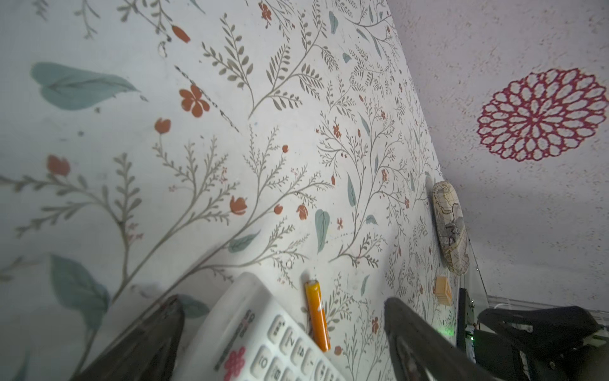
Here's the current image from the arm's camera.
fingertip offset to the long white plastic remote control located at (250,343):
left 15 millimeters, down 13 millimeters, back 5 millimeters
